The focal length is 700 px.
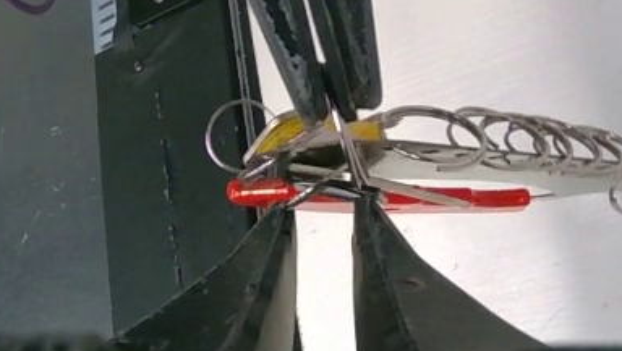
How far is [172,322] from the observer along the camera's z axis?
84 millimetres

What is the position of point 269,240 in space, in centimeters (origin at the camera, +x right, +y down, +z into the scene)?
(-0.7, 1.1, 11.7)

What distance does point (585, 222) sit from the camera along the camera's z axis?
1.111ft

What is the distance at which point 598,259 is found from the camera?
334 millimetres

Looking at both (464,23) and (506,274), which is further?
(464,23)

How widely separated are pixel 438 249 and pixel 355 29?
0.933 feet

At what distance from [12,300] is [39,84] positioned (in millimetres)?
177

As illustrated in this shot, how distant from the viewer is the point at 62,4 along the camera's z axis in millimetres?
584

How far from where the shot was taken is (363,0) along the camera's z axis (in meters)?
0.106

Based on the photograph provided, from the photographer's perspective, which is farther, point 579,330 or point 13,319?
point 13,319

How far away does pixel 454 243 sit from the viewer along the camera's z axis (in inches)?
14.75

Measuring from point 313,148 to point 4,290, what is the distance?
0.518 metres

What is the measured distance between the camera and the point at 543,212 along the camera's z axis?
0.350 meters

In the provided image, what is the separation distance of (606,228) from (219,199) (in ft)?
0.795

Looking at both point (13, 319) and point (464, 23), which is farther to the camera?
point (13, 319)

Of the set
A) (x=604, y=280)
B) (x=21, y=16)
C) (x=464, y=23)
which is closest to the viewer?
(x=604, y=280)

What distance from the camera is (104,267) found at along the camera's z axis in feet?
1.708

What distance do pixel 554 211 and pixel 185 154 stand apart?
0.254 metres

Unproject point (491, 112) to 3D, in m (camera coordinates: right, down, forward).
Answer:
(0.090, -0.032, 0.346)

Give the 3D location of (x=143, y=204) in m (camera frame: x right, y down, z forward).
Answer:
(-0.120, 0.020, 0.505)

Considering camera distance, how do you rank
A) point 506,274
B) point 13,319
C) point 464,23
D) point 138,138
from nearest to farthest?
point 506,274 < point 464,23 < point 138,138 < point 13,319

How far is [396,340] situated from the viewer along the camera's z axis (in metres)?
0.079

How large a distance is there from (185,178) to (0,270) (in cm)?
21.2
